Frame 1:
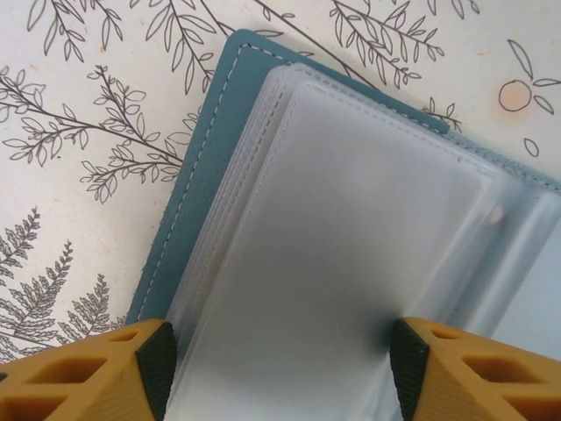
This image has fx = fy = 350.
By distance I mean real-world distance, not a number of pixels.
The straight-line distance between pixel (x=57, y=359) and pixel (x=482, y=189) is four inches.
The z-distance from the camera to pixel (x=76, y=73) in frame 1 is three inches.
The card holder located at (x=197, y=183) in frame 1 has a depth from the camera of four inches.
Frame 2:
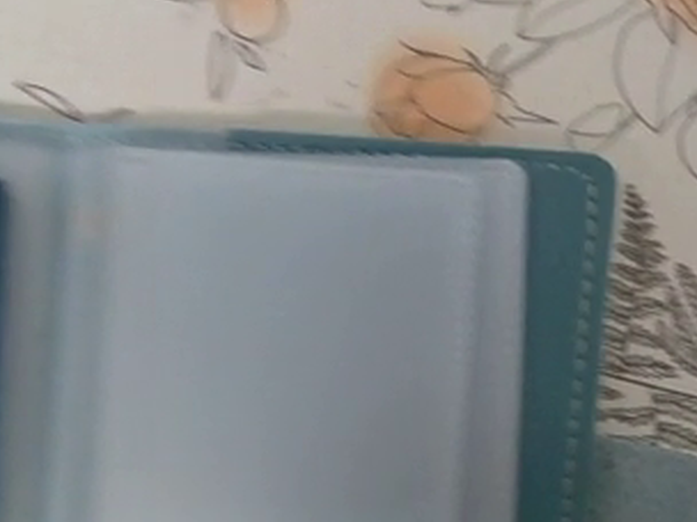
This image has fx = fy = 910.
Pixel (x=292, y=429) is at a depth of five inches.
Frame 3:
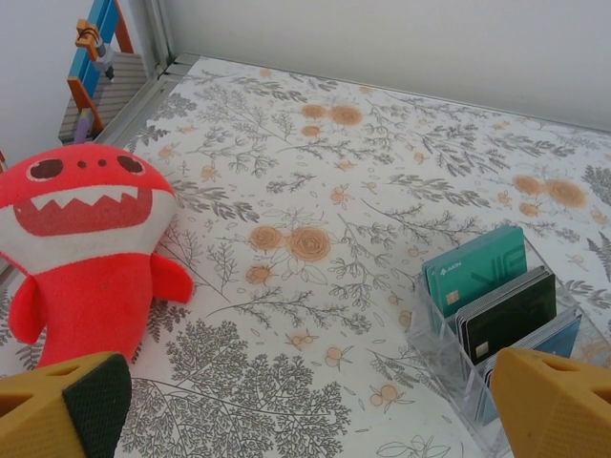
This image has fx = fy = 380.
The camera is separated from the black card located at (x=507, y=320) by ten inches.
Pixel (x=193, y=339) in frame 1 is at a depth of four inches.
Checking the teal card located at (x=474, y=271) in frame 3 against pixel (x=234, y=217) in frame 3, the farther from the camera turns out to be pixel (x=234, y=217) in frame 3.
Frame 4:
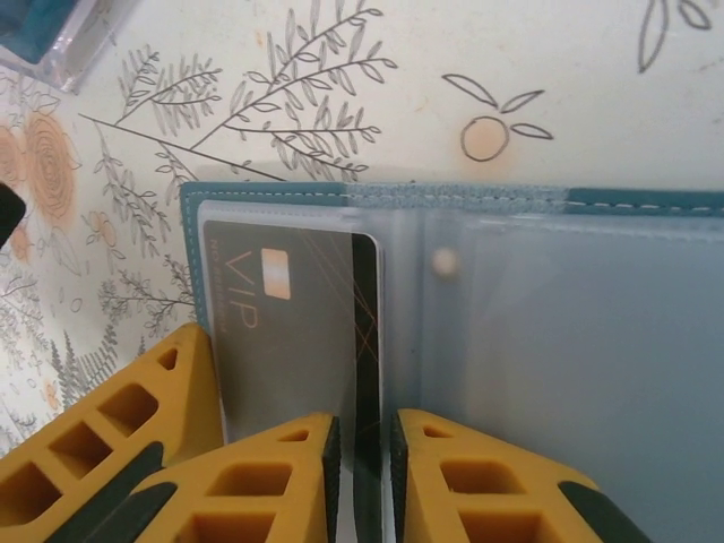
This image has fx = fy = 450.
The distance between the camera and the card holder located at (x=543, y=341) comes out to three inches.
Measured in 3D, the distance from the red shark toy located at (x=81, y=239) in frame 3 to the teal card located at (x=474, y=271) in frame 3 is eleven inches.
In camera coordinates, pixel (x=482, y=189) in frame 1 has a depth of four inches.
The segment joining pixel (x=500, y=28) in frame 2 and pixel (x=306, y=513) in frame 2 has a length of three inches.
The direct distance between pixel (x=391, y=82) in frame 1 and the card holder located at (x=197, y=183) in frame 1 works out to two inches.
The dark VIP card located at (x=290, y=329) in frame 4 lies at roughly four inches from the camera.
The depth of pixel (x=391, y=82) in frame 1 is four inches.
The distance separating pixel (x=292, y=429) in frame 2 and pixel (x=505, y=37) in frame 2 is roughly three inches.
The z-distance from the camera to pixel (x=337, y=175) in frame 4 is four inches.
